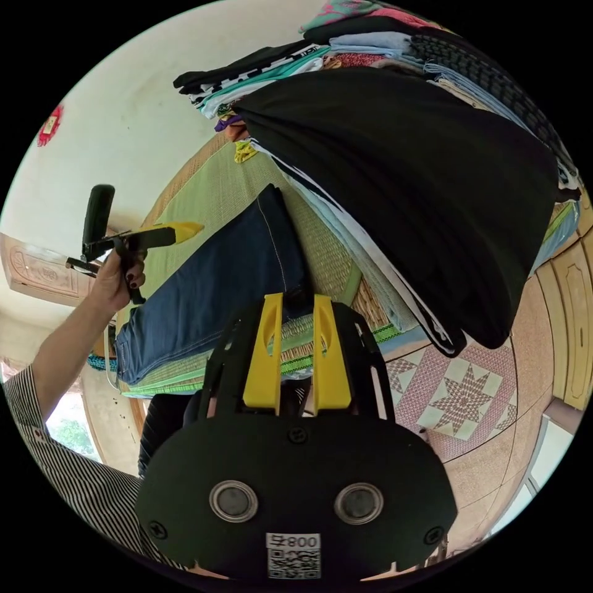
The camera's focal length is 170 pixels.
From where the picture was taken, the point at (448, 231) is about eighty-five millimetres away.
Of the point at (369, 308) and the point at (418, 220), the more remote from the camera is the point at (369, 308).
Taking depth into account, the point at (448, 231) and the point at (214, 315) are four hundred four millimetres apart.
